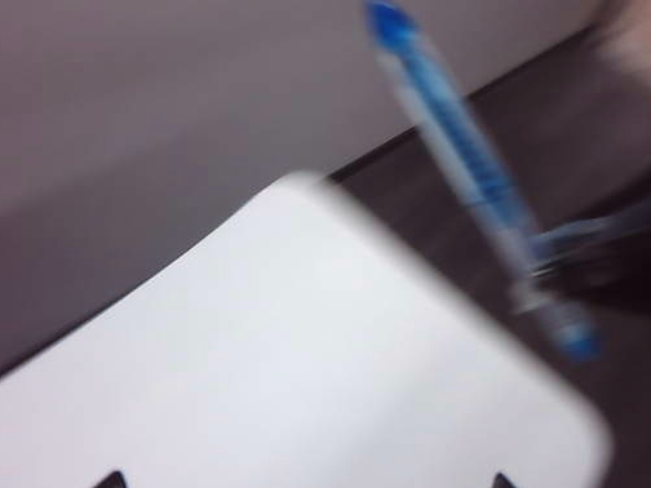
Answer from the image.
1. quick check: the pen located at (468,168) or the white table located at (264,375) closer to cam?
the pen
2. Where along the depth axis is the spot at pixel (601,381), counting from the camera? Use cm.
about 165.9cm
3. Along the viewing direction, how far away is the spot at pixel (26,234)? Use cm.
about 88.5cm
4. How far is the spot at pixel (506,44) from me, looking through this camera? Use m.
about 2.081m
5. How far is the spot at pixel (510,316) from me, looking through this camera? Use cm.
about 165.2cm
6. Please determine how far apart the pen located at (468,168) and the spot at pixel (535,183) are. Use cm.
about 209.2cm
